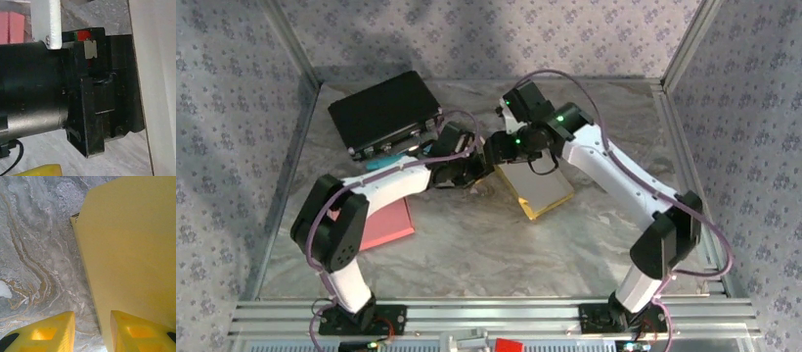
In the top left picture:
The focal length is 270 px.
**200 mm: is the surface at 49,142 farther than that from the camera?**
Yes.

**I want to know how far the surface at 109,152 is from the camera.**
Its depth is about 335 mm.

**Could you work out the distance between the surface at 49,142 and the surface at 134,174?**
They're about 126 mm apart.

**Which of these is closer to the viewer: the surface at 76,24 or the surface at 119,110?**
The surface at 119,110 is closer to the camera.

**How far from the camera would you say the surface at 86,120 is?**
The surface at 86,120 sits about 136 mm away.

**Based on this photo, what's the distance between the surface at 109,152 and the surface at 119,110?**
Roughly 187 mm in a straight line.

